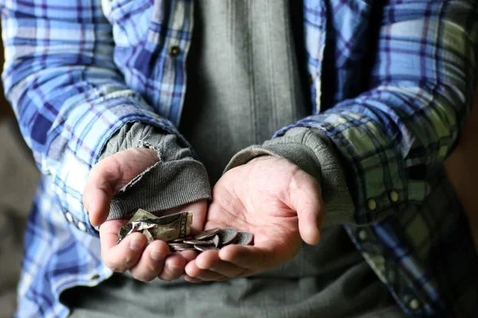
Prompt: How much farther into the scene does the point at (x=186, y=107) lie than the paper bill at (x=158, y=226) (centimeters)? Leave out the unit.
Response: 22

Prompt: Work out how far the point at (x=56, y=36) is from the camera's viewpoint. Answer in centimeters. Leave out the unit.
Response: 109

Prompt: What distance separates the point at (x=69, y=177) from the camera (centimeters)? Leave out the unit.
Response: 99

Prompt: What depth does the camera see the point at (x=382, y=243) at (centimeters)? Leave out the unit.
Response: 106

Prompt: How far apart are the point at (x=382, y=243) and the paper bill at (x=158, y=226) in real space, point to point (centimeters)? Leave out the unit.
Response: 33

